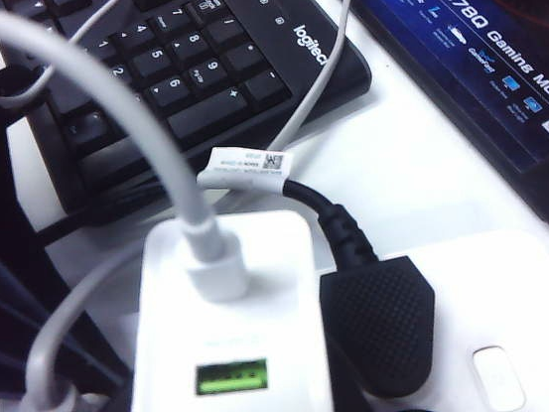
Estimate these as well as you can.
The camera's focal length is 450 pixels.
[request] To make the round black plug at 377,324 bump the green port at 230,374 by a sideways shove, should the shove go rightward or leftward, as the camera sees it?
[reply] Leftward.
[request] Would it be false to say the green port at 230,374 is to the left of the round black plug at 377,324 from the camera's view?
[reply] No.
